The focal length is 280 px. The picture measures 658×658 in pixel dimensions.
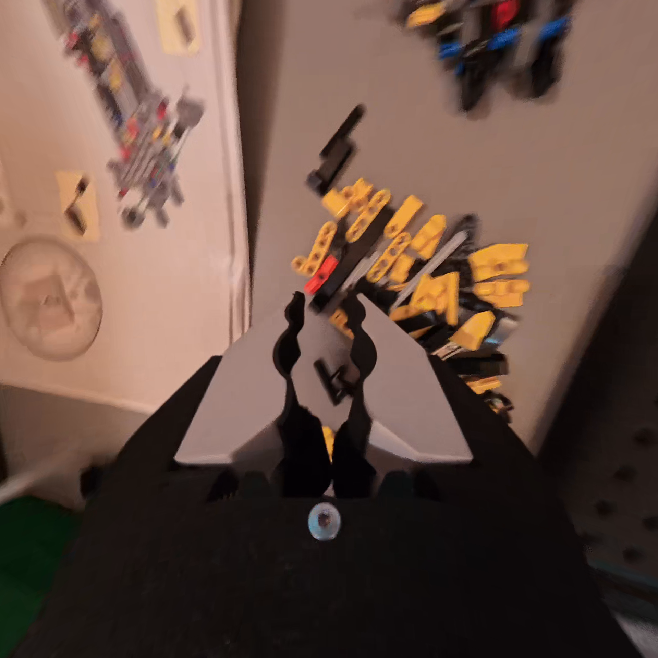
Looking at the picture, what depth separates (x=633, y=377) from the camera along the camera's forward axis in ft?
0.44

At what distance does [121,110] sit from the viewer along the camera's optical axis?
0.508ft

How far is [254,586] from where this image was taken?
0.138 feet

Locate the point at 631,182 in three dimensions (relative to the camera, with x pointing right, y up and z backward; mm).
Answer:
(150, 73, -137)

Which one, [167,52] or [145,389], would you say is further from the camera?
[145,389]

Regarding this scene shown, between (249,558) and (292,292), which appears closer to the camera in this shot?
(249,558)

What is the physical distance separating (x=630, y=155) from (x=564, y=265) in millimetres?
57

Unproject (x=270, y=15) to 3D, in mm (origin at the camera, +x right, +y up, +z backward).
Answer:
(-31, 166, -147)

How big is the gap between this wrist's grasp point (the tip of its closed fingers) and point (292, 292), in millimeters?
31

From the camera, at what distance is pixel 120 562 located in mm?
47

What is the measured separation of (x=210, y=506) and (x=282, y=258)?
140 millimetres

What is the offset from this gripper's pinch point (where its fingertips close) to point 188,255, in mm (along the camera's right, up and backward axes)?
(-88, 31, -20)

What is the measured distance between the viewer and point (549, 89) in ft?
0.41

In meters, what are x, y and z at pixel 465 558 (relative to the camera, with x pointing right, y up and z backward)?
(0.022, -0.038, -0.045)

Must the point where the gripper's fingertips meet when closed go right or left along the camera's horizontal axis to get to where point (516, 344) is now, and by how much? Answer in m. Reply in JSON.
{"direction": "right", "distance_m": 0.108}

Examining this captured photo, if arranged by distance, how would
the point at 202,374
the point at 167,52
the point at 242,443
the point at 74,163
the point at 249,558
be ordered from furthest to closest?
the point at 74,163 → the point at 167,52 → the point at 202,374 → the point at 242,443 → the point at 249,558

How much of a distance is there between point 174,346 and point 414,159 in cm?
18.7

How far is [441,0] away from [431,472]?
19.7 cm

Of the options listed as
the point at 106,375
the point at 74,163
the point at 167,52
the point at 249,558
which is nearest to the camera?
the point at 249,558

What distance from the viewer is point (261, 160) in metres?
0.16

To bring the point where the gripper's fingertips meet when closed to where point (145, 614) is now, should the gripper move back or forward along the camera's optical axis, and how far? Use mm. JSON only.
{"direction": "back", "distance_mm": 113}

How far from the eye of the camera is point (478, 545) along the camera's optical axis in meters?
0.05

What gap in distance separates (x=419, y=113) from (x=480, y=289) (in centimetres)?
9.8

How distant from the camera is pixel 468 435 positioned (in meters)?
0.07

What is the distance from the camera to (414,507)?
0.169 ft

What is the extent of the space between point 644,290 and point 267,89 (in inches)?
8.64

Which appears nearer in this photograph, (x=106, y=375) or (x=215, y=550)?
(x=215, y=550)
